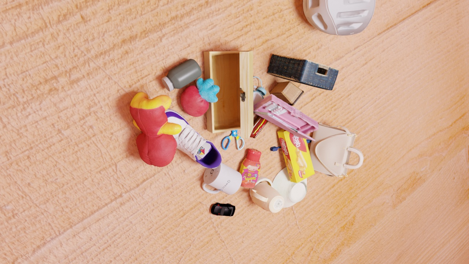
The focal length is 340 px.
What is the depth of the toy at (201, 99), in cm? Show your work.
Edges: (183, 110), (214, 81)
Physical size ≈ 12.5 cm
Size in pixels = √((214 - 183)² + (110 - 81)²) = 42 px
Distance from the camera = focal length × physical size / size in pixels = 340 × 12.5 / 42 = 101.2 cm
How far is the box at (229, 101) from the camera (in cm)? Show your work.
Edges: (241, 51), (243, 138)
Physical size ≈ 26.7 cm
Size in pixels = √((243 - 241)² + (138 - 51)²) = 87 px
Distance from the camera = focal length × physical size / size in pixels = 340 × 26.7 / 87 = 104.3 cm
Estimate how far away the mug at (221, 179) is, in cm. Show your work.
Edges: (203, 179), (242, 179)
Physical size ≈ 12.9 cm
Size in pixels = 242 - 203 = 39 px
Distance from the camera = focal length × physical size / size in pixels = 340 × 12.9 / 39 = 112.5 cm
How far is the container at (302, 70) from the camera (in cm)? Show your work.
Edges: (269, 62), (336, 79)
Physical size ≈ 22.5 cm
Size in pixels = √((336 - 269)² + (79 - 62)²) = 69 px
Distance from the camera = focal length × physical size / size in pixels = 340 × 22.5 / 69 = 110.9 cm
